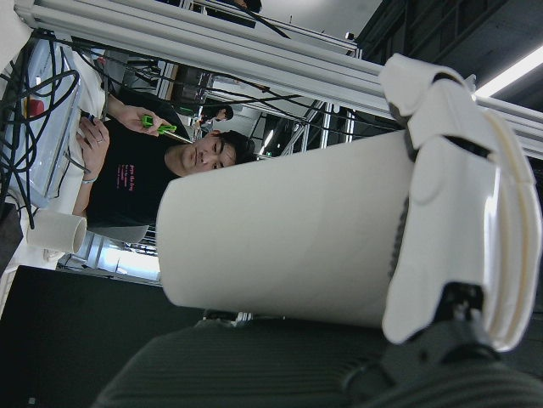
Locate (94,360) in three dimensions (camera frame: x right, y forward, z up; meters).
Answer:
(-0.252, 0.556, -0.218)

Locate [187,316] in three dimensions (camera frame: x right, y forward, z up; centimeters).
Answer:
(-12.6, 57.9, -16.1)

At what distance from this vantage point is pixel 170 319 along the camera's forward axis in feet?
1.89

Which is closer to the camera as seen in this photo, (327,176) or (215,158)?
(327,176)

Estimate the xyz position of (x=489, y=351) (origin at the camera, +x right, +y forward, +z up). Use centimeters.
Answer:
(3.5, 6.4, -2.4)

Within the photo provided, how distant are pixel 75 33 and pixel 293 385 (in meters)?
0.52

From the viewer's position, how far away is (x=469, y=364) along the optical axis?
0.208 ft

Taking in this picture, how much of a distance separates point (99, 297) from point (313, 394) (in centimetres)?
56.9

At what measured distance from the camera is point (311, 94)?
1.720 ft

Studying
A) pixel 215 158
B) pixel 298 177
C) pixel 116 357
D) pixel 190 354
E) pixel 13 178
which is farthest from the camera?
pixel 215 158

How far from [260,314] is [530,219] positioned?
0.261 feet

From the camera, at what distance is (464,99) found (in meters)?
0.09

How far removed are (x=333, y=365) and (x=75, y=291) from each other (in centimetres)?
57.9

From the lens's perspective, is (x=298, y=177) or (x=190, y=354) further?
(x=298, y=177)

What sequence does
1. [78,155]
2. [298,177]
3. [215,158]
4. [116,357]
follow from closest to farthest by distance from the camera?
1. [298,177]
2. [116,357]
3. [78,155]
4. [215,158]

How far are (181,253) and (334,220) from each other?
2.05 inches

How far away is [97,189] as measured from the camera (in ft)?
4.11

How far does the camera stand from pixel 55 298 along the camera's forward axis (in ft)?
1.87

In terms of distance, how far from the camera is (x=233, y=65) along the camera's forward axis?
0.49 metres

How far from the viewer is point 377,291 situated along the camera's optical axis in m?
0.10

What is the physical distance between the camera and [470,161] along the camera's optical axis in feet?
0.24

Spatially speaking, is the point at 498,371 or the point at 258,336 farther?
the point at 258,336
